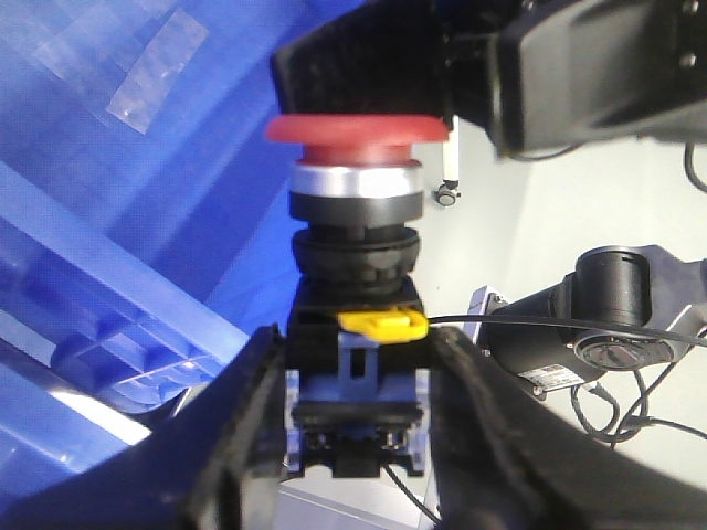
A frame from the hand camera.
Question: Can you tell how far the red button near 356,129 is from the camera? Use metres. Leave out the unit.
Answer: 0.108

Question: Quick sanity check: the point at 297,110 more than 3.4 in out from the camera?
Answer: yes

